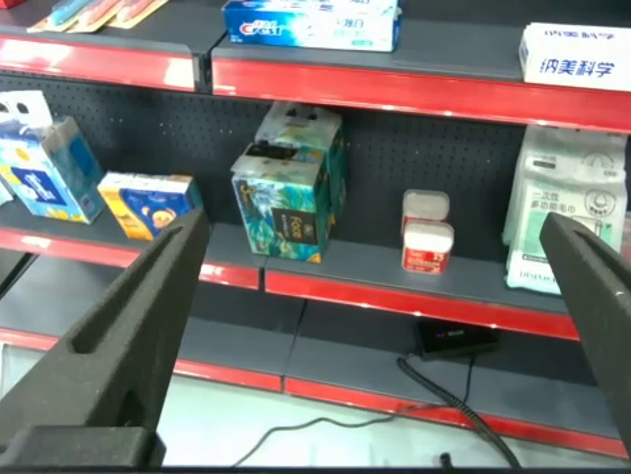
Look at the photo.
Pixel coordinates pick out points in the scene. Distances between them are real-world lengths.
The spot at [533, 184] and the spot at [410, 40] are 35.4 centimetres apart.
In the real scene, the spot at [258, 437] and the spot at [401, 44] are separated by 85.5 centimetres, point to point.
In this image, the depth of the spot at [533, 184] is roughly 69.4 centimetres.
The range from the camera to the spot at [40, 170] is 75.5 centimetres.
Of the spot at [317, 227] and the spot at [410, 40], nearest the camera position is the spot at [410, 40].
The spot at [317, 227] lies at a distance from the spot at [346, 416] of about 51.7 centimetres.
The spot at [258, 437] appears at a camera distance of 96.3 centimetres.
